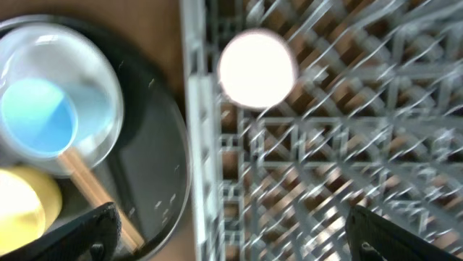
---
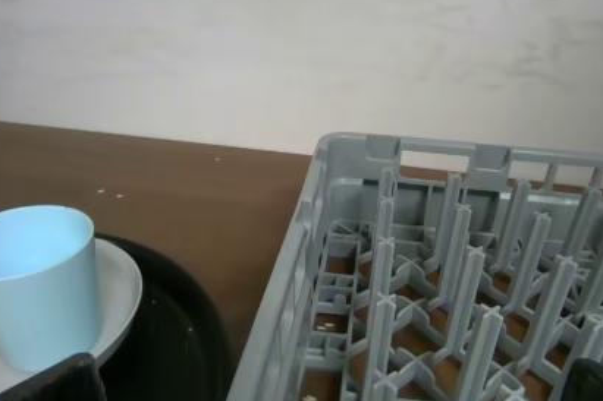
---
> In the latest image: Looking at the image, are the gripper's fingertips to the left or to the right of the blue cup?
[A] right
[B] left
[A] right
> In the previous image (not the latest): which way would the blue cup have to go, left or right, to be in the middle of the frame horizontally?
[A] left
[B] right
[B] right
